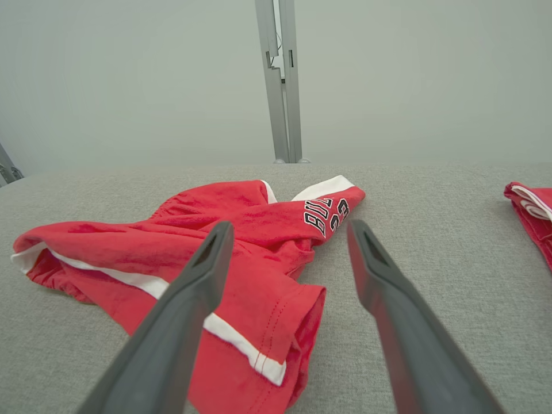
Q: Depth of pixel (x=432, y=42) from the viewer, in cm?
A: 56.1 cm
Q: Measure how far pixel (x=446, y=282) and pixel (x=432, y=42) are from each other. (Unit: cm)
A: 54.3 cm
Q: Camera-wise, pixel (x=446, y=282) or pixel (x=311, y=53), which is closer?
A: pixel (x=446, y=282)
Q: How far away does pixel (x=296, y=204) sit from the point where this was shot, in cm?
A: 24.7 cm
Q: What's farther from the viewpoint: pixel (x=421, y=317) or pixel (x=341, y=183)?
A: pixel (x=341, y=183)
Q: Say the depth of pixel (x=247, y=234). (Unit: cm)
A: 23.6 cm
